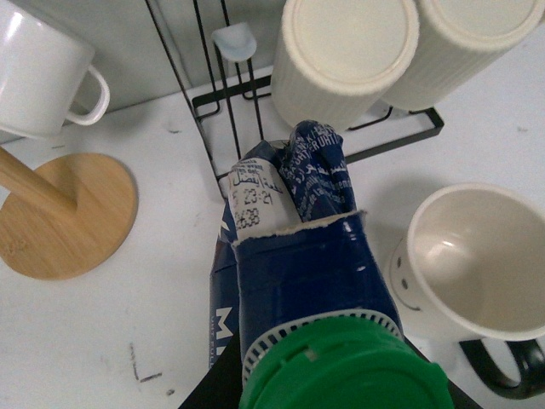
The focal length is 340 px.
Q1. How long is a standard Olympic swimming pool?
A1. An Olympic swimming pool is 50 metres long.

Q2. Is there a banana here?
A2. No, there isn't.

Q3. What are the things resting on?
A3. A white, slightly marked surface.

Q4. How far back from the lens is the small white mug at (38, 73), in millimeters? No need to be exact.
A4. 199 mm

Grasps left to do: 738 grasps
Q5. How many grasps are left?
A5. There are 738 grasps left to do.

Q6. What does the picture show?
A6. A green object and a crumpled dark blue wrapper are in front of a black wire rack, with pale mugs and a round wooden base around them on a white surface.

